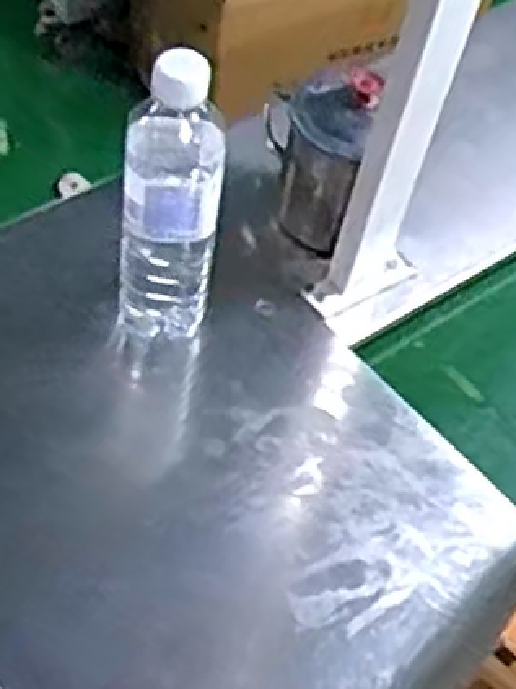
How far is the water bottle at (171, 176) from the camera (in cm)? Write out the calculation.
Opposite edges: (178, 48), (167, 338)
Physical span ≈ 19.4 cm
Span in the image = √((178 - 167)² + (338 - 48)²) = 290 px
Focal length ≈ 1040 px
Distance = focal length · physical span / span in the image = 1040 · 19.4 / 290 = 69.6 cm
